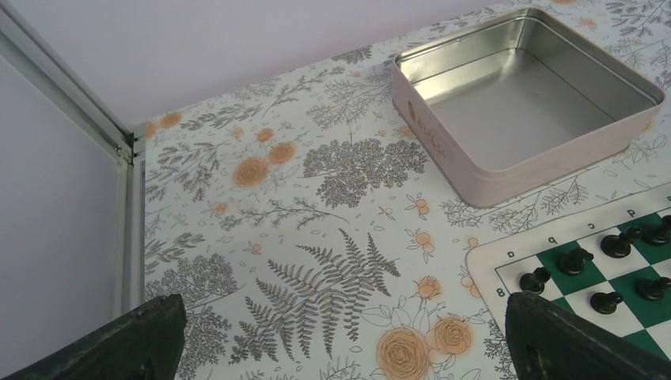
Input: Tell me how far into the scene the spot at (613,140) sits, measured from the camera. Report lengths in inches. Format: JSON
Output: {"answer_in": 12}
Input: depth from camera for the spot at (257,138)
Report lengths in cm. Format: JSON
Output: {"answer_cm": 41}
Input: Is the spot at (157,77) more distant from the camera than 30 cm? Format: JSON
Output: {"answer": true}
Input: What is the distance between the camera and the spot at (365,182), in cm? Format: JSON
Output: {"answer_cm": 35}
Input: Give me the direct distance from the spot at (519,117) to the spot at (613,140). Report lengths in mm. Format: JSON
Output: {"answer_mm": 90}
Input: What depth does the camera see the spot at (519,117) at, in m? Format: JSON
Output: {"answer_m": 0.37}
